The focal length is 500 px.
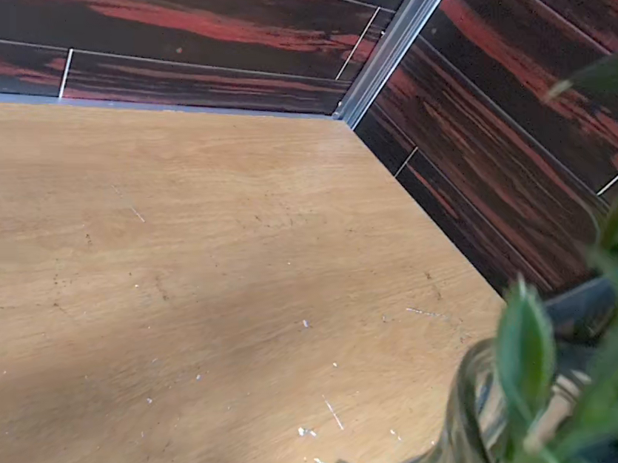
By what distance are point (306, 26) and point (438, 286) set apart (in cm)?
36.6

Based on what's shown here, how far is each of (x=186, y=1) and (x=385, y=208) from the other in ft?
1.18

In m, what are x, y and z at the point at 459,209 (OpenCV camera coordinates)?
(0.214, -0.025, 0.819)

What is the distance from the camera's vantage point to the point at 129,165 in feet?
1.62

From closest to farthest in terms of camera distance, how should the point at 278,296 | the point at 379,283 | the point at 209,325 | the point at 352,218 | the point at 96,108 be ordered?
the point at 209,325 → the point at 278,296 → the point at 96,108 → the point at 379,283 → the point at 352,218

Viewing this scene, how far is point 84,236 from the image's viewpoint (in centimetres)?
39.6

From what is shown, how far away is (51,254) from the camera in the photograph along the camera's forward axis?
0.36m

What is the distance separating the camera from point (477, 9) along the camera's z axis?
2.608ft

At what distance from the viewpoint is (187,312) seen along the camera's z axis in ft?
1.33

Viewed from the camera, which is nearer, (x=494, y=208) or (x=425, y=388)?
(x=425, y=388)

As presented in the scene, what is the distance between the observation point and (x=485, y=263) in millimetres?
796

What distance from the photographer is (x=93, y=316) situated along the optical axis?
349 mm

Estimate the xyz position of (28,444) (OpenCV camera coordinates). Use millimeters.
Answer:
(-166, 119, 260)

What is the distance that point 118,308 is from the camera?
368 mm

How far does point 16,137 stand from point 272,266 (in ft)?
0.90

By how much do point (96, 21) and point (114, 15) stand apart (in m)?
0.02

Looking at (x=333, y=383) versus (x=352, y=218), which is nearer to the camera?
(x=333, y=383)

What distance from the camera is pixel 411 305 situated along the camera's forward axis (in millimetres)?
602

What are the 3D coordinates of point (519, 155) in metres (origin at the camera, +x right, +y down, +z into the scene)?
(0.272, -0.089, 0.765)

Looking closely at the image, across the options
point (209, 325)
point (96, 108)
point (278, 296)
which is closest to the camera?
point (209, 325)

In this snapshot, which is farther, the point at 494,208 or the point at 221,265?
the point at 494,208

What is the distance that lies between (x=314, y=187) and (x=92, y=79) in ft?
0.98

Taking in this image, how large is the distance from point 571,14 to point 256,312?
54.8cm
